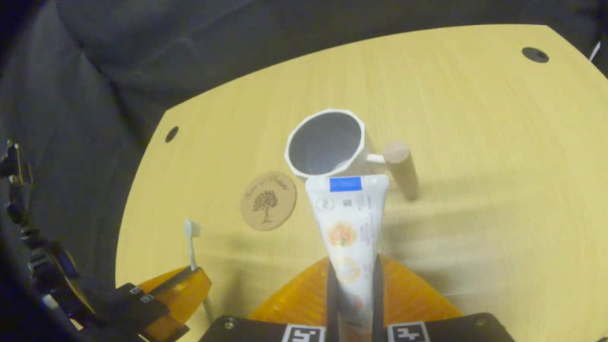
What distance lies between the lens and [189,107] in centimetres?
60.7

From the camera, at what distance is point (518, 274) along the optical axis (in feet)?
0.468

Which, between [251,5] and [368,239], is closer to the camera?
[368,239]

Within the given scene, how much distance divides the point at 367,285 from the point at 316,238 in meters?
0.152

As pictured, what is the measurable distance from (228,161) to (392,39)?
0.425 m

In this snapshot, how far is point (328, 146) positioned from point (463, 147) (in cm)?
15.9

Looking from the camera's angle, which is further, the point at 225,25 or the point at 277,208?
the point at 225,25

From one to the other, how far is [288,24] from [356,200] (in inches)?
21.47

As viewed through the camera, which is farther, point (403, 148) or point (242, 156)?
point (242, 156)

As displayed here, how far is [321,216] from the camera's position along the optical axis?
0.121m

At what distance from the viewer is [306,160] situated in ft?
0.809

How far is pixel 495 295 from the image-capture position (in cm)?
14.6

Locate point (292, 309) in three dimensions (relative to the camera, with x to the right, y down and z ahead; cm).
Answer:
(-0.8, 6.8, 9.1)

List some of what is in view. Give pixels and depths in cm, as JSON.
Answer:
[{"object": "light wooden worktop", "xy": [512, 185], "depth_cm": 18.8}, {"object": "white toothpaste tube", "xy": [349, 239], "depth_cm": 11.8}]

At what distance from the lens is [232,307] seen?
0.257 metres

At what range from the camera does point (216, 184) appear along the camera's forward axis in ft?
1.259

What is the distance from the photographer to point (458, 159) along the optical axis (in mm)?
235

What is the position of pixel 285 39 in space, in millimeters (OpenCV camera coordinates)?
(-62, -360, 515)
